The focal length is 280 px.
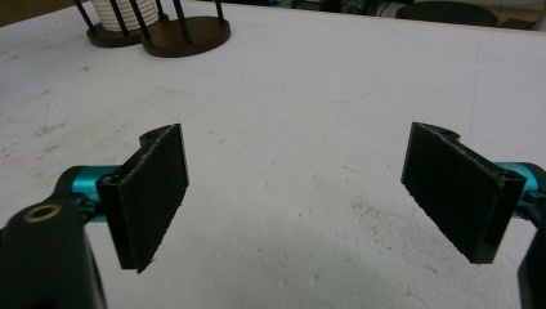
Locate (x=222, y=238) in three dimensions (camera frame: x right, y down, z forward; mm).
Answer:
(-26, 43, 142)

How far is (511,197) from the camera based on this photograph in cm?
6.7

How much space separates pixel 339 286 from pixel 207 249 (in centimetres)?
6.4

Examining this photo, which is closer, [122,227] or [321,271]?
[122,227]

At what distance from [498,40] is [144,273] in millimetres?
368

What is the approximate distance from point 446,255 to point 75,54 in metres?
0.422

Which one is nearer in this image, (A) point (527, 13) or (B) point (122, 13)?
(B) point (122, 13)

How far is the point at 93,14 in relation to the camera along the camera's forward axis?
1.537ft

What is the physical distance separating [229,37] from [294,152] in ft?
0.719

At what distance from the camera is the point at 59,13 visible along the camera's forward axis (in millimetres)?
485

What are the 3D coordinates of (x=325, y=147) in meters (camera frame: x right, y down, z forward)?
(0.035, -0.004, 0.185)

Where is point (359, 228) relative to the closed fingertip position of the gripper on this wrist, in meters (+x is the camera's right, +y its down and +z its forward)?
(0.035, 0.031, 0.028)

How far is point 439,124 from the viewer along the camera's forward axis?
0.194 meters

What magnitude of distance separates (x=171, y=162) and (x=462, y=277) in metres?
0.129

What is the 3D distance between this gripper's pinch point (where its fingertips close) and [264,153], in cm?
7.5

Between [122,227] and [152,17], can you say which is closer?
[122,227]

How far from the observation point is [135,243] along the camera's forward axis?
0.233ft

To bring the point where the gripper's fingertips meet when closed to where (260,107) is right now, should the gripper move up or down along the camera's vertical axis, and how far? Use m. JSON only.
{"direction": "up", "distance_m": 0.044}

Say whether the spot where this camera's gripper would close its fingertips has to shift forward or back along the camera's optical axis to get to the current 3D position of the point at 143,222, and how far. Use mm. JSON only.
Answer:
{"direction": "back", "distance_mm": 37}

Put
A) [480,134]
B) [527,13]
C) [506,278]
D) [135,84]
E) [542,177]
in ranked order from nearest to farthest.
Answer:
[542,177], [506,278], [480,134], [135,84], [527,13]

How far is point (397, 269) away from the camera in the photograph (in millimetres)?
124

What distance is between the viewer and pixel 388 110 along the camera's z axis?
210 millimetres

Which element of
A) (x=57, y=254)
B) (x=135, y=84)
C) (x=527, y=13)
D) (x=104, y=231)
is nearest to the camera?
(x=57, y=254)

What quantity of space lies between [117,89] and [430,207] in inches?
10.91

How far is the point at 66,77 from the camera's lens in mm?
294

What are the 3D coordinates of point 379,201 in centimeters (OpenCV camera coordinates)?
(5.8, 2.6, 15.1)

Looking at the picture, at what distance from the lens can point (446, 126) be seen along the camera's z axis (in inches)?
7.54
